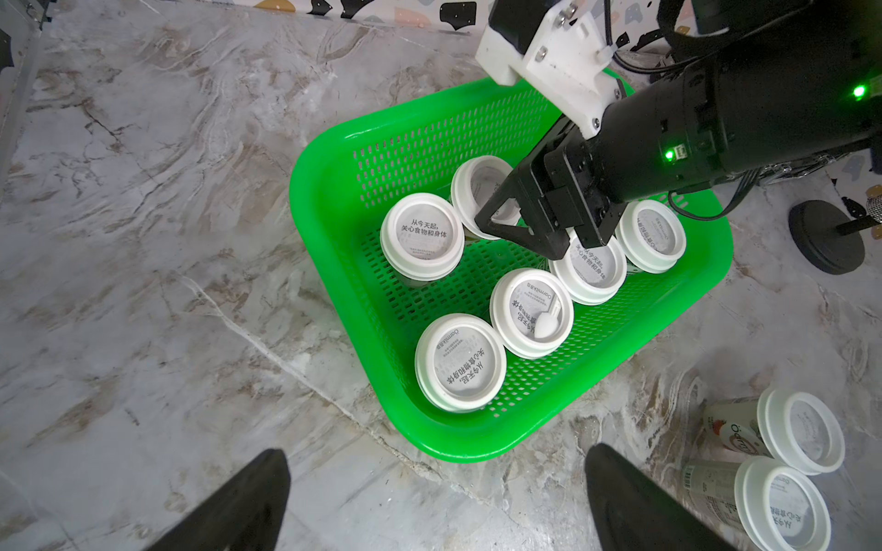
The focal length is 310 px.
(1) Which vertical direction in the frame gets the yogurt cup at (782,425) over to the green basket at (393,154)?
Solution: up
(2) As seen in the frame, on which horizontal side of the yogurt cup are the fingertips?
Solution: left
(3) which way does the green basket at (393,154) need to move to get to the yogurt cup? left or right?
Solution: right
(4) Is advancing the gripper 100 mm enough to take its fingertips past the green basket at (393,154)? (Y/N)
Solution: N
